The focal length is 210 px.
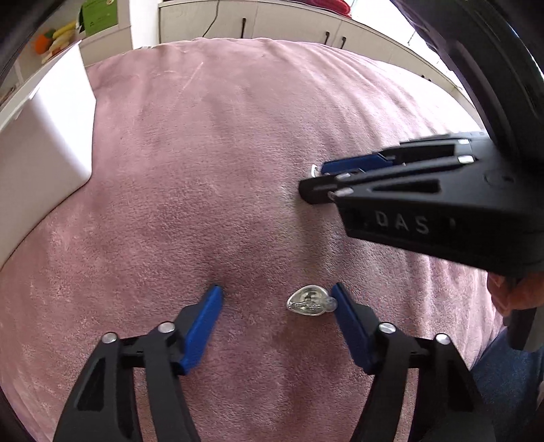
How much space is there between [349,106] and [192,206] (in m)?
0.20

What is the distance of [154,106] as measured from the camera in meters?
0.15

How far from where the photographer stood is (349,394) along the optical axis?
0.10 metres

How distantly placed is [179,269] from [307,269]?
0.07 m

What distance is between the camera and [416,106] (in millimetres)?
239

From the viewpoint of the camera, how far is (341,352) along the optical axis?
108 mm

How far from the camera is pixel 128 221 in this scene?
0.11m

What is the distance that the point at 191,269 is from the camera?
110mm

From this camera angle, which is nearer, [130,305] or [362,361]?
[362,361]

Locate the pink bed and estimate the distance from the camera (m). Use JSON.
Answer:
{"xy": [211, 163], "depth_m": 0.135}

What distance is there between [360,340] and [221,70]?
28.1 centimetres

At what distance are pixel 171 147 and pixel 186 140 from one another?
0.01 m

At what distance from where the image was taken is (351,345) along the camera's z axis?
80mm

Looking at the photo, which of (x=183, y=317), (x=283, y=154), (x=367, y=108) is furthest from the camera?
(x=367, y=108)

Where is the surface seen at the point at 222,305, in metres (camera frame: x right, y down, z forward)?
(-0.028, 0.038, 0.107)

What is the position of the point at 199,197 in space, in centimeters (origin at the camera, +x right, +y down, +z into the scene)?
(-4.7, -2.4, 12.5)

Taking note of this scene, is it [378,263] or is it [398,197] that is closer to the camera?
[398,197]

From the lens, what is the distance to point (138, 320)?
3.64 inches
